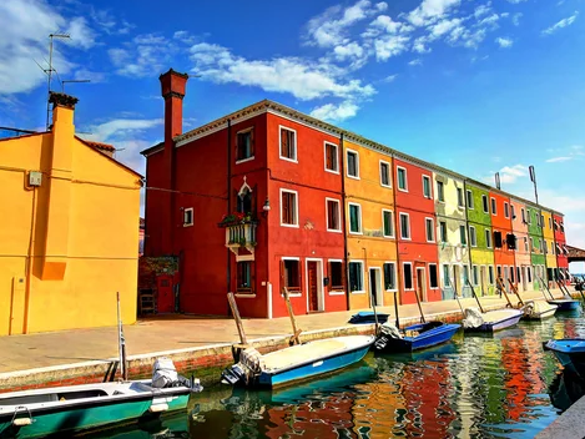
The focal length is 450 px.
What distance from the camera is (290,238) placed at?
18.5 metres

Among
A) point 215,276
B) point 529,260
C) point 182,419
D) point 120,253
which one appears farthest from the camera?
point 529,260

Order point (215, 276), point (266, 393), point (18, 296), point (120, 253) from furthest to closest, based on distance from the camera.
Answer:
point (215, 276) > point (120, 253) > point (18, 296) > point (266, 393)

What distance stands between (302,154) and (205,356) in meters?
11.5

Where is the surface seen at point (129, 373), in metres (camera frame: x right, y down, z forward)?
(-3.28, 3.09, 9.05)

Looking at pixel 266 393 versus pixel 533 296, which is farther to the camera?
pixel 533 296

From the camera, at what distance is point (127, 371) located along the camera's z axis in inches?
351

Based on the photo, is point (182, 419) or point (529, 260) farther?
point (529, 260)

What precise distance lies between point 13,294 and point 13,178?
3.54 meters

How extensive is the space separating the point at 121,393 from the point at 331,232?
14.0 meters

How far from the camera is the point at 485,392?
924 cm

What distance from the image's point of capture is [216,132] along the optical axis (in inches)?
809

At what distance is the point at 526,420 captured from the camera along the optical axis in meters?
7.40

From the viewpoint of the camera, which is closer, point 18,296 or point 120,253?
point 18,296

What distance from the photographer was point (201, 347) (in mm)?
10487

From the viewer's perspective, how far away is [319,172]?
67.2 ft

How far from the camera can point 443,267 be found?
2885 cm

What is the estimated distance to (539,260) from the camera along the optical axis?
4305 cm

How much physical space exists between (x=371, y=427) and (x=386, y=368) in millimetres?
4886

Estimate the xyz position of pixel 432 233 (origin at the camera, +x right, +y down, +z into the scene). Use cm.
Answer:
(886, 90, 2824)

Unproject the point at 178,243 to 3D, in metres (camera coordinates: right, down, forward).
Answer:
(-5.49, 1.17, 21.64)

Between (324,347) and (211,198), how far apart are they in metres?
10.8

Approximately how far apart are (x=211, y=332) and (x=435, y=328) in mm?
7437
